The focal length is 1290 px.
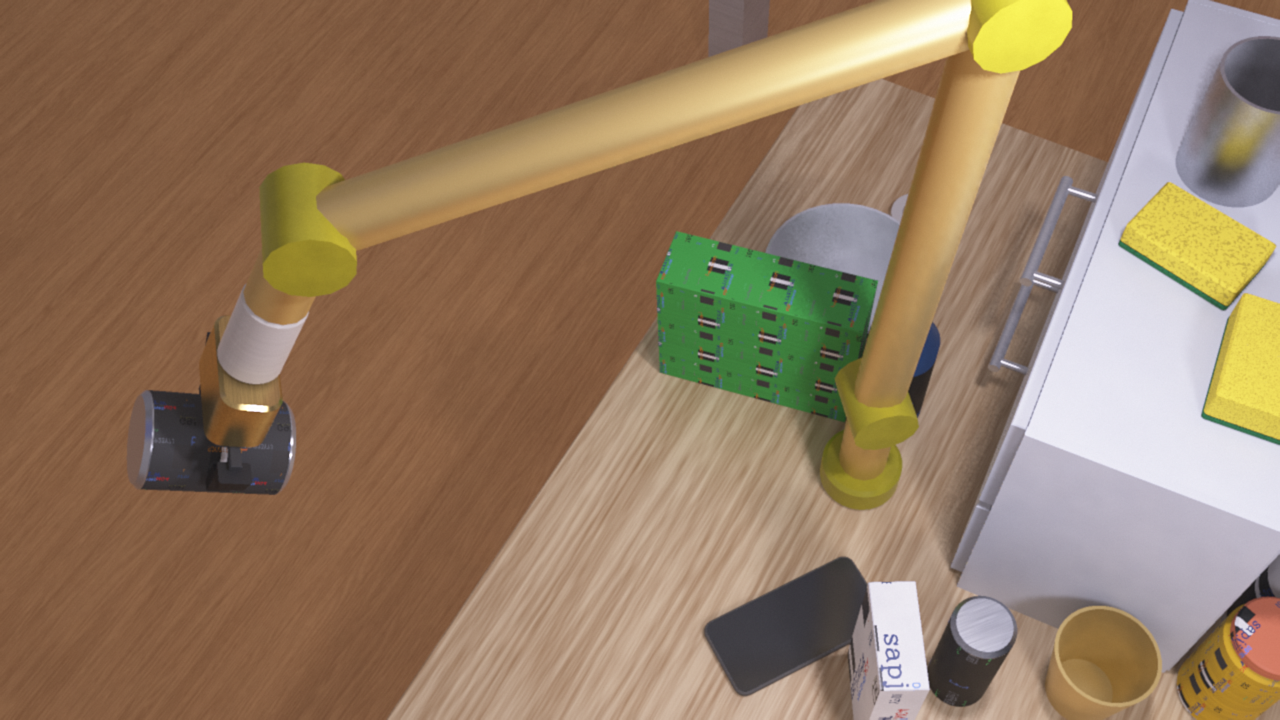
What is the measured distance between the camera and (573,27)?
2788mm

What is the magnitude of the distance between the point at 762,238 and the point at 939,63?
57.15 inches

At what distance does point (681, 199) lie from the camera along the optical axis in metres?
2.52

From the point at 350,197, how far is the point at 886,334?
1.449 ft

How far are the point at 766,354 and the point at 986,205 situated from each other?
0.37 m

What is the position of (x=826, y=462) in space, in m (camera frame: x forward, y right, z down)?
(1.228, 0.178, 0.098)

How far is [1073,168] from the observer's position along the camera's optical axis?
4.771 feet

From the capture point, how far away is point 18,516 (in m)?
2.20

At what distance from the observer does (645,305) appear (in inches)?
94.15

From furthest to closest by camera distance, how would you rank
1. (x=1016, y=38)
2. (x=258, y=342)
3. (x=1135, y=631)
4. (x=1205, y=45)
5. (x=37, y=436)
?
(x=37, y=436) > (x=1205, y=45) > (x=1135, y=631) > (x=258, y=342) > (x=1016, y=38)

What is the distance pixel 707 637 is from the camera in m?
1.17

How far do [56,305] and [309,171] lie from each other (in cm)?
185.4

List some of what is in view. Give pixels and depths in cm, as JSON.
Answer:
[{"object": "can", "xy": [971, 650], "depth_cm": 102.5}]

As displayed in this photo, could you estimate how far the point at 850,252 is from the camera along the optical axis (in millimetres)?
1387

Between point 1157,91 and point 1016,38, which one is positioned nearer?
point 1016,38

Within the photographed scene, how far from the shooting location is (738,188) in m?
2.53

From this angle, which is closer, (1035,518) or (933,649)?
(1035,518)

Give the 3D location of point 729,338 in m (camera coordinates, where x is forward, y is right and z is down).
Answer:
(1.231, 0.085, -0.021)
